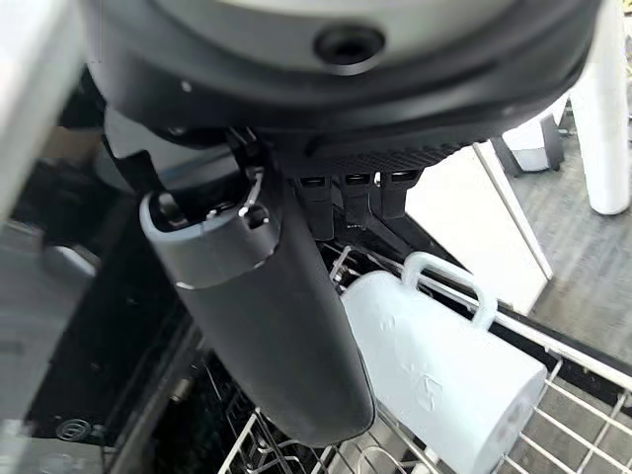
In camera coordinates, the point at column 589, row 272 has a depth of 54cm.
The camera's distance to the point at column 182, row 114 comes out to 5cm.
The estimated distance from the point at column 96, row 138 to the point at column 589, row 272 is 72cm.
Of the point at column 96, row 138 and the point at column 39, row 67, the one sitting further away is the point at column 96, row 138.
